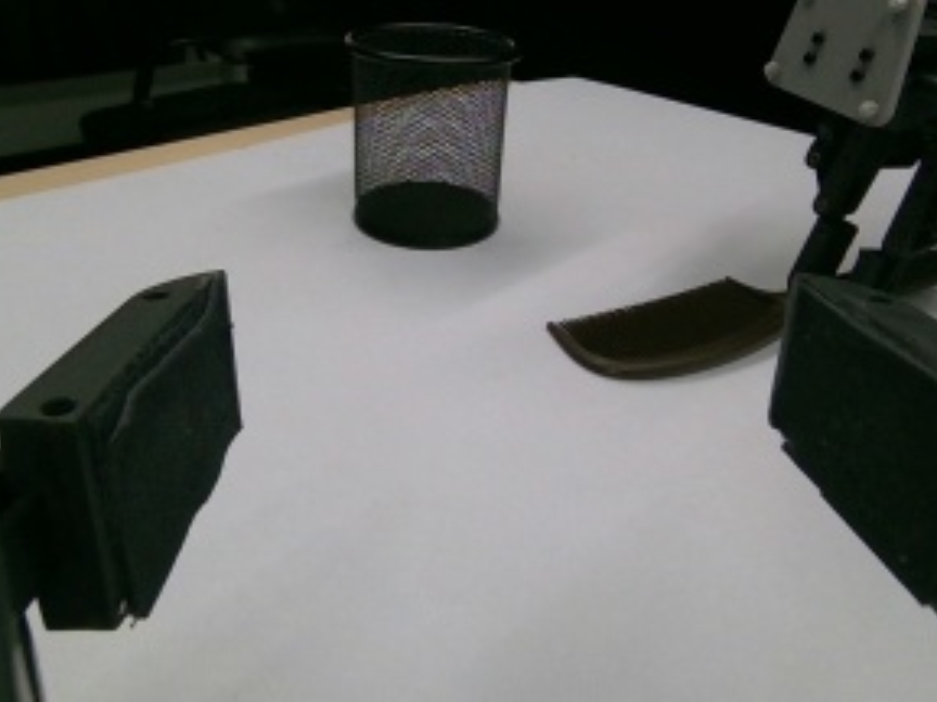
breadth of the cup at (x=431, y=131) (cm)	7.5
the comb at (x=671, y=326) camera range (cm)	31.4
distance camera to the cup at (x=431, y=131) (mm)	343
